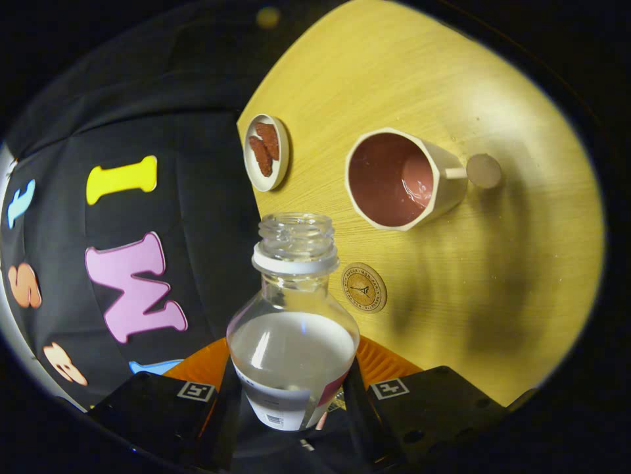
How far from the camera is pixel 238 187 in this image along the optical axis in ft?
2.295

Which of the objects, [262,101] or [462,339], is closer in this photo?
[462,339]

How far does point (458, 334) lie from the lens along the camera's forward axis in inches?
7.92

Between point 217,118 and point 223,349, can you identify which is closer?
point 223,349

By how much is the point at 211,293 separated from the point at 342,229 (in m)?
0.474

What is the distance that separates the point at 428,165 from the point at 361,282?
226 mm

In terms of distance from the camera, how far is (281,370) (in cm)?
7.2

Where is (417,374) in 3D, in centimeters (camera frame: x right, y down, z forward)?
(4.8, 6.8, 6.8)

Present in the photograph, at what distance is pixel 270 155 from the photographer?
43.1cm

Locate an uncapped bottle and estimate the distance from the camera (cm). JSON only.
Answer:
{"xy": [292, 342], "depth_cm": 7.8}

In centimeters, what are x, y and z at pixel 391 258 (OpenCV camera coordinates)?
(10.3, 3.2, 27.9)

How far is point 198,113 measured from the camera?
2.260ft

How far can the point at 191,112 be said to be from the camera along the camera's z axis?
26.18 inches

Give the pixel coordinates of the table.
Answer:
(460,79)

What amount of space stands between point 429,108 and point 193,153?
0.768 meters

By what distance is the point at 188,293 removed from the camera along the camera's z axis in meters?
0.544

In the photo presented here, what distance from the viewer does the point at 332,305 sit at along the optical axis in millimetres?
95

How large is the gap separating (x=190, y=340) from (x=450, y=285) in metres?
0.685

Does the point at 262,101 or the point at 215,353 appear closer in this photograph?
the point at 215,353
